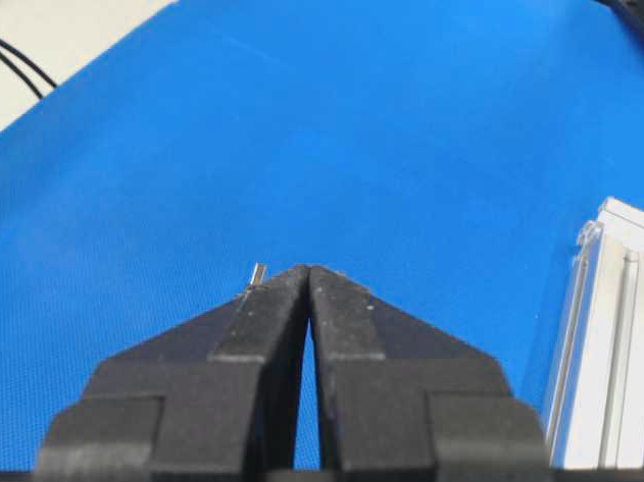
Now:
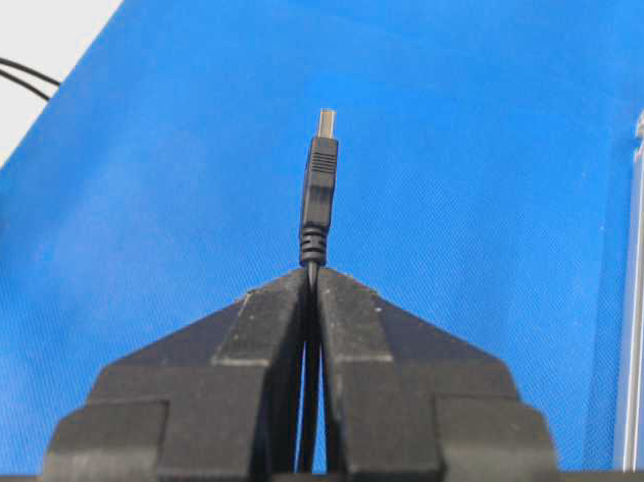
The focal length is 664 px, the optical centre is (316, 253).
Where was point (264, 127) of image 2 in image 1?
[238, 167]
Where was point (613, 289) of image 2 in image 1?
[539, 373]
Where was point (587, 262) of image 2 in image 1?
[518, 344]
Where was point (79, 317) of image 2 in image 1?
[17, 299]
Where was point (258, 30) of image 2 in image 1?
[250, 83]
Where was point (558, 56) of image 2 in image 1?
[517, 163]
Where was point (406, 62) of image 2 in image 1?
[380, 139]
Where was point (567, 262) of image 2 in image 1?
[500, 340]
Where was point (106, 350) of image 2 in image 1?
[38, 335]
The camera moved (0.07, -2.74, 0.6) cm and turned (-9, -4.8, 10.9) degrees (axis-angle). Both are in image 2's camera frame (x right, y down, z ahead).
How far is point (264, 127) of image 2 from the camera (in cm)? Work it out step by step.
In image 1: (238, 167)
Lens distortion: small
With the camera's turn undone = (238, 167) rotated by (9, 4.8, -10.9) degrees = (267, 71)
Parallax in y = 71 - 127 = -56 px
Pixels from centre = 71 - 253 = -182 px
Depth = (focal length × move down - pixels from centre × move ahead) / parallax = (664 × (-2.74) - (-182) × 0.6) / (-56) = (-1819.36 - (-109.2)) / (-56) = -1710.16 / (-56) = 30.5 cm
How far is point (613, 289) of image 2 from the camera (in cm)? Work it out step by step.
In image 1: (539, 373)
Lens distortion: small
With the camera's turn undone = (539, 373) rotated by (9, 4.8, -10.9) degrees = (609, 220)
Parallax in y = 220 - 289 = -69 px
Pixels from centre = 220 - 253 = -33 px
Depth = (focal length × move down - pixels from centre × move ahead) / parallax = (664 × (-2.74) - (-33) × 0.6) / (-69) = (-1819.36 - (-19.8)) / (-69) = -1799.56 / (-69) = 26.1 cm
